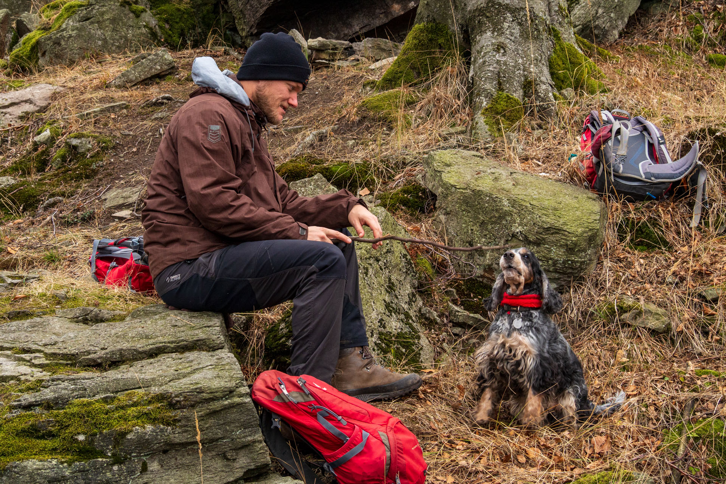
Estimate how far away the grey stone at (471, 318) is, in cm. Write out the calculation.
Edge pixels: (448, 306), (490, 324)
Actual size ≈ 41.8 cm
Apparent size = √((490 - 448)² + (324 - 306)²) = 46 px
Focal length ≈ 540 px
Distance = focal length × actual size / apparent size = 540 × 41.8 / 46 = 490.7 cm
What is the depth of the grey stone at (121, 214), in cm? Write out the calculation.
Edge pixels: (112, 216), (132, 212)
Actual size ≈ 25.3 cm
Apparent size = √((132 - 112)² + (216 - 212)²) = 20 px
Distance = focal length × actual size / apparent size = 540 × 25.3 / 20 = 683.1 cm
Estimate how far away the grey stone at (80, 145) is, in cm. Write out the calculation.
Edge pixels: (66, 143), (92, 143)
Actual size ≈ 37.7 cm
Apparent size = 92 - 66 = 26 px
Distance = focal length × actual size / apparent size = 540 × 37.7 / 26 = 783.0 cm
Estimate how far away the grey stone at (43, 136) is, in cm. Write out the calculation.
Edge pixels: (33, 138), (52, 138)
Actual size ≈ 27.0 cm
Apparent size = 52 - 33 = 19 px
Distance = focal length × actual size / apparent size = 540 × 27.0 / 19 = 767.4 cm
